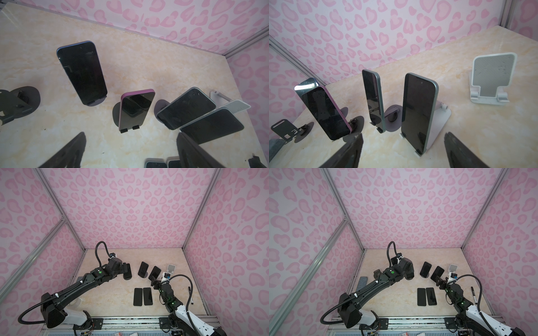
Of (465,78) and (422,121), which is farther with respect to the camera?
(465,78)

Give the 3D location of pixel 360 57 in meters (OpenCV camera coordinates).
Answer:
(-0.274, -0.162, 0.608)

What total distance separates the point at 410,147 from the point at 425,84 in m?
0.158

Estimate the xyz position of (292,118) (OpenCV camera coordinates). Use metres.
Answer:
(-0.700, 0.206, 0.595)

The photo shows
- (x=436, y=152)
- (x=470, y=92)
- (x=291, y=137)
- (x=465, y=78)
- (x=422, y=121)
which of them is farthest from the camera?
(x=291, y=137)

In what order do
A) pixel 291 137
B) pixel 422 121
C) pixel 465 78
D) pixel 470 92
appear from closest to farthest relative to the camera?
pixel 422 121 → pixel 470 92 → pixel 465 78 → pixel 291 137

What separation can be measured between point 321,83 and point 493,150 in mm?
1021

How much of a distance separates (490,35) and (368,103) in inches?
21.02

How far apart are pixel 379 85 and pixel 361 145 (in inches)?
4.37

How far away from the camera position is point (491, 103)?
0.213 metres

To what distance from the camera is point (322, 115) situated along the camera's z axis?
257 mm

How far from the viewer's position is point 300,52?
61.7 centimetres

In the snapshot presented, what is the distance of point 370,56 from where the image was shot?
60.1 cm

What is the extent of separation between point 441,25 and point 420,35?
0.340 feet

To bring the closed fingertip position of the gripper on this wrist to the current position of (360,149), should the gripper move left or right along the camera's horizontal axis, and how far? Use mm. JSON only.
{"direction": "left", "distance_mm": 42}

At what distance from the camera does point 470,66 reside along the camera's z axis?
320 millimetres

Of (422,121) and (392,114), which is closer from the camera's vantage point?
(422,121)

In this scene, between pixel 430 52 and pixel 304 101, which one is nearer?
pixel 304 101

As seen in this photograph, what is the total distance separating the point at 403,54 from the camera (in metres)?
0.570

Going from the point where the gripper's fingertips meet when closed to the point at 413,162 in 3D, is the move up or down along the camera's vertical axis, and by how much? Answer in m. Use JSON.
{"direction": "down", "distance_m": 0.107}

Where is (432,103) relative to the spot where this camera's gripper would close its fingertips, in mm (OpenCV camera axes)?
(47, -22, 53)

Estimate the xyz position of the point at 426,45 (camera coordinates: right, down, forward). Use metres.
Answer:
(0.133, -0.206, 0.526)

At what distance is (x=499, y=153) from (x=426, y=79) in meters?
0.180

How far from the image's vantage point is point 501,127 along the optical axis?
0.187m

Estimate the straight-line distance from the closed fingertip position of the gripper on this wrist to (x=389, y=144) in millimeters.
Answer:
185

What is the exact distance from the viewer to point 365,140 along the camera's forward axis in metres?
0.283

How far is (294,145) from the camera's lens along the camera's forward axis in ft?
1.288
